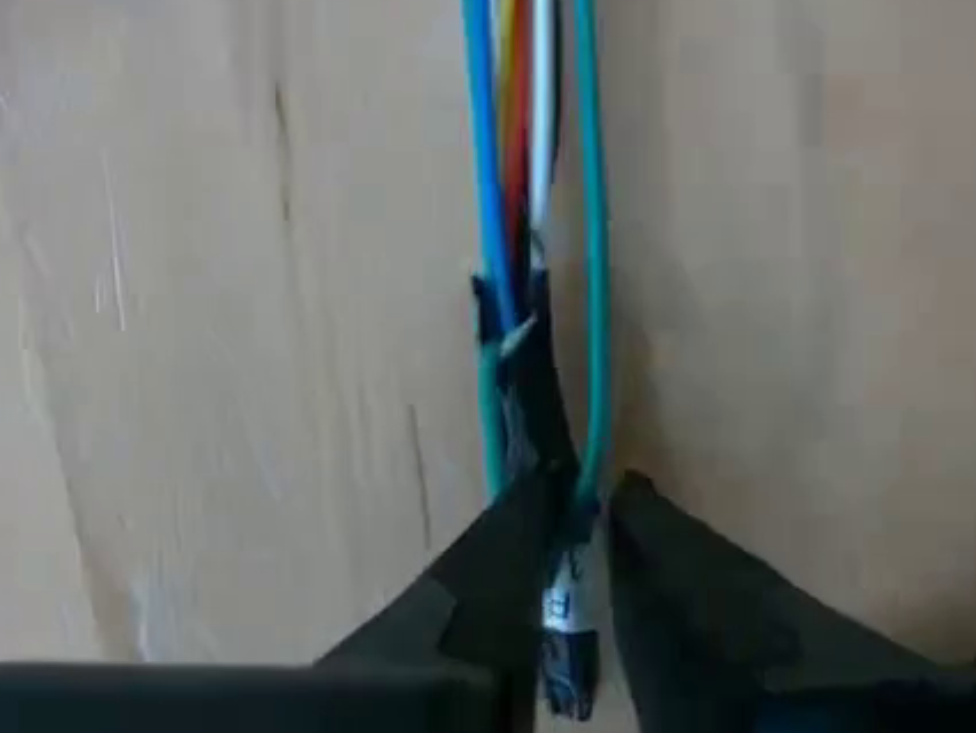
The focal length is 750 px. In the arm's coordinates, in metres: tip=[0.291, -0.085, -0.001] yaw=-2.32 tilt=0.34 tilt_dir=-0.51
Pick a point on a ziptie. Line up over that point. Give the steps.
Ziptie: at (531, 400)
Going straight down, the gripper lands at: (570, 513)
Gap right in the picture ≈ -0.006 m
Gap up in the picture ≈ 0.016 m
Picture right, in the arm's axes = (cos(yaw), sin(yaw)) = (cos(-2.32), sin(-2.32)) = (-0.681, -0.732)
Picture up, in the arm's axes = (-sin(yaw), cos(yaw)) = (0.732, -0.681)
Move = gap right × picture right + gap up × picture up = -0.006 × (-0.681, -0.732) + 0.016 × (0.732, -0.681) = (0.016, -0.007) m
New position = tip + move = (0.291, -0.085) + (0.016, -0.007) = (0.307, -0.092) m
Distance to move = √(0.016² + (-0.007)²) = 0.017 m
Lined up to begin with (within 0.02 m)? 0.017 < 0.02, so yes
